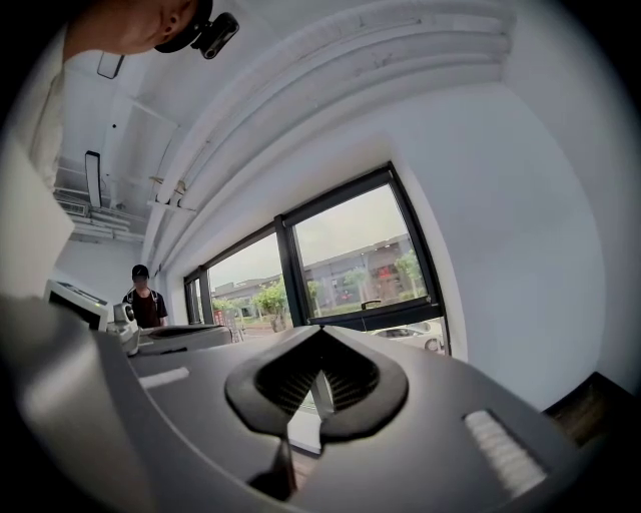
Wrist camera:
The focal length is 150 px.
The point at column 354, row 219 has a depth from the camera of 97.0 centimeters.
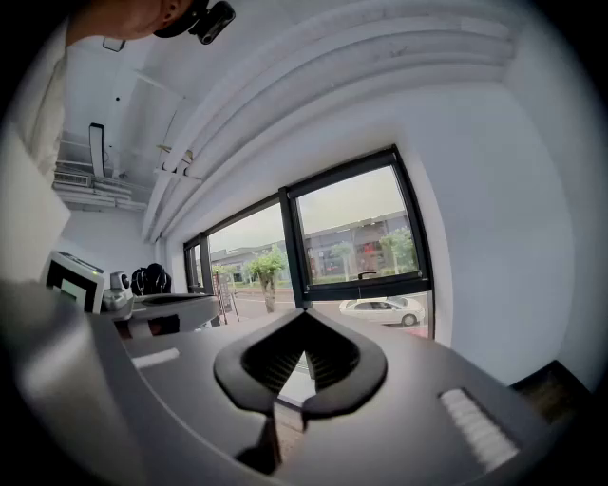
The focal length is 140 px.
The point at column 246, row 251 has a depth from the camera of 152.0 centimeters.
